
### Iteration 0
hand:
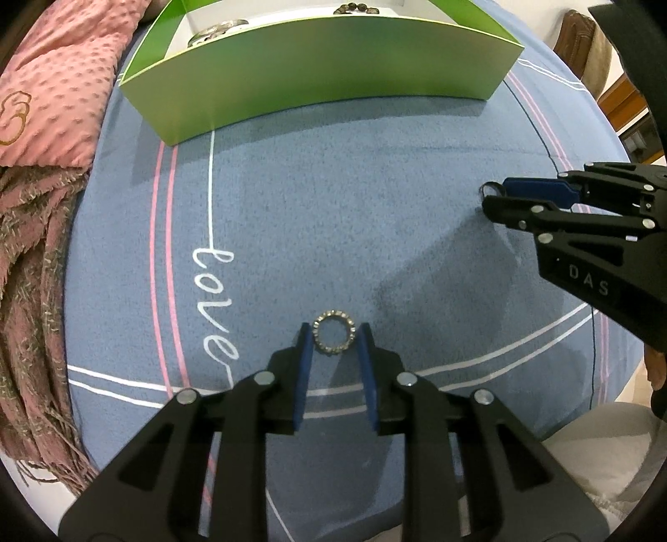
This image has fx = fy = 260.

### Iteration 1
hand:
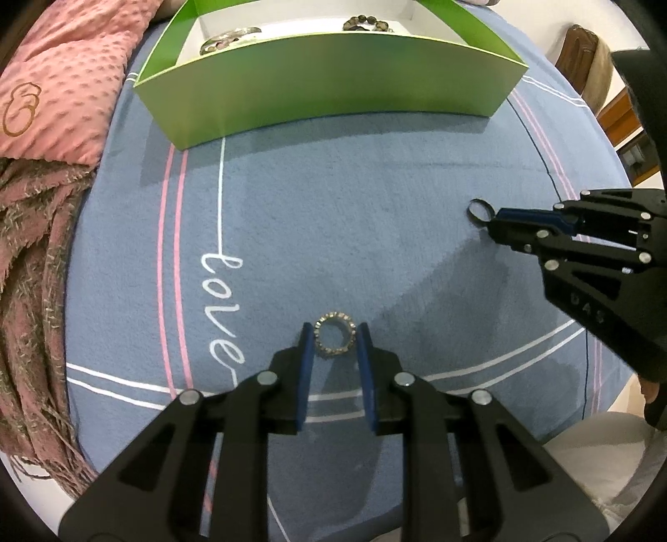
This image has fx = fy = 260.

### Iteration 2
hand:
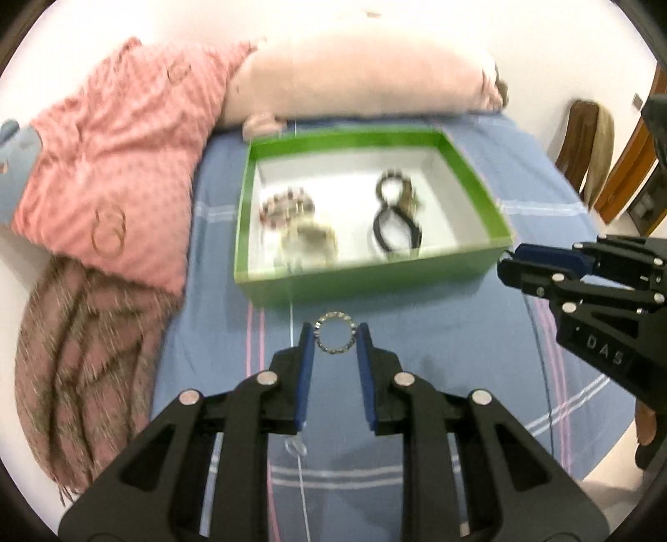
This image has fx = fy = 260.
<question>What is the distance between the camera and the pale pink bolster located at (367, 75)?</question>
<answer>14.5 in</answer>
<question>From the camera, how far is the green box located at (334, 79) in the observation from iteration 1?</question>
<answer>5.1 in</answer>
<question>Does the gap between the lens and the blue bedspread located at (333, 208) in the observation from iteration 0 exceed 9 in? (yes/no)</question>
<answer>no</answer>
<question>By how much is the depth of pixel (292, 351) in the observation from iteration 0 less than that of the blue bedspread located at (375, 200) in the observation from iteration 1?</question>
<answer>2.1 in</answer>
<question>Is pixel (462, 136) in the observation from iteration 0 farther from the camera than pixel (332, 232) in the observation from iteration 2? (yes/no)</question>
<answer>no</answer>
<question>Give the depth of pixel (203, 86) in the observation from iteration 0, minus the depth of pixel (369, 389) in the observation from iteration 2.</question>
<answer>1.1 in</answer>
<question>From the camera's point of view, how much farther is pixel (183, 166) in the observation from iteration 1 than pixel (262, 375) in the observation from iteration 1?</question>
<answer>2.8 in</answer>
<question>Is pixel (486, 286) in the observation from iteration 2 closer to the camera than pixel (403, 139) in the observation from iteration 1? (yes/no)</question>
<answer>no</answer>
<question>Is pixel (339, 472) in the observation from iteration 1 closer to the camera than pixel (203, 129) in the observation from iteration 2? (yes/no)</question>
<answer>yes</answer>
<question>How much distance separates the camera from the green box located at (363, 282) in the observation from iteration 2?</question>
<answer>9.3 in</answer>
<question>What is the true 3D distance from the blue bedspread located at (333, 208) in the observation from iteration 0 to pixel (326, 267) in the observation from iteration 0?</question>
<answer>1.4 in</answer>
